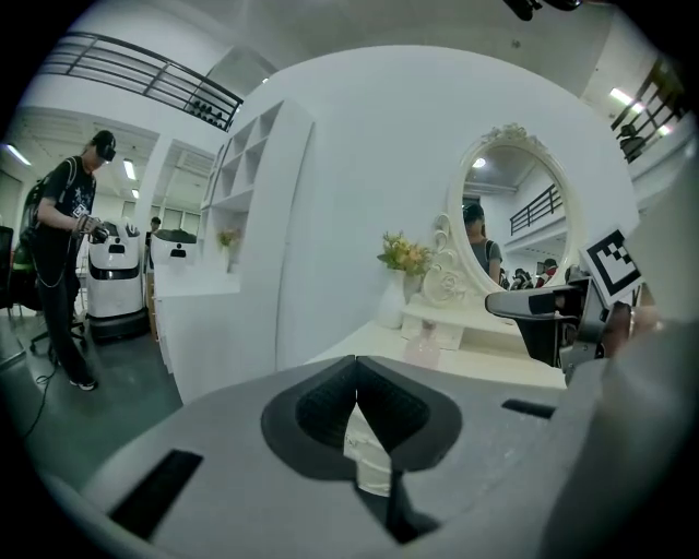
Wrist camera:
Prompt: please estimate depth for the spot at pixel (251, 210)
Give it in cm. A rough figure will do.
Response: Approx. 67 centimetres

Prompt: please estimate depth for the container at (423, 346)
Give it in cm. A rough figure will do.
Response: Approx. 30 centimetres

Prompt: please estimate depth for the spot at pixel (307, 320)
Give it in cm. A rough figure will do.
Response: Approx. 81 centimetres

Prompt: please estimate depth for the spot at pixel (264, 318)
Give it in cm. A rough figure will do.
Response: Approx. 83 centimetres

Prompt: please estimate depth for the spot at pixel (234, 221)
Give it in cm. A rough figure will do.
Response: Approx. 115 centimetres

